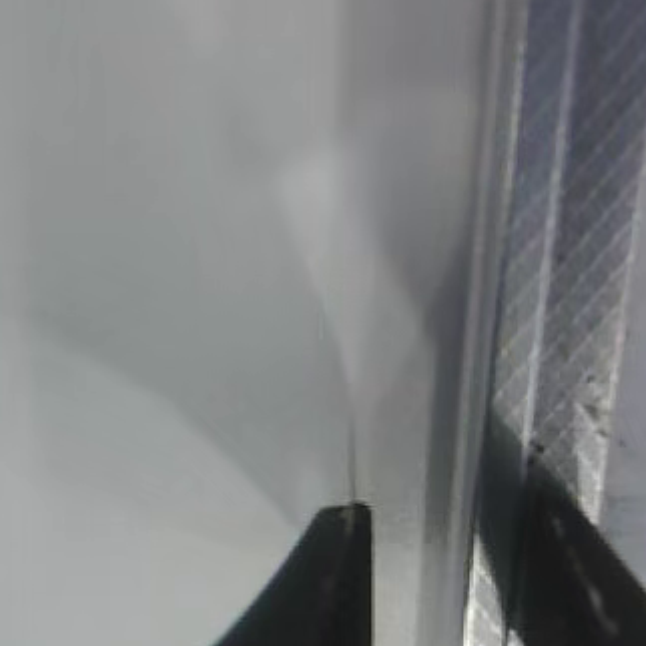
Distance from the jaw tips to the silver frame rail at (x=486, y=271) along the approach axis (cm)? 1.3 cm
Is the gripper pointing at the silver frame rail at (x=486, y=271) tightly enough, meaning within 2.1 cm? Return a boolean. false
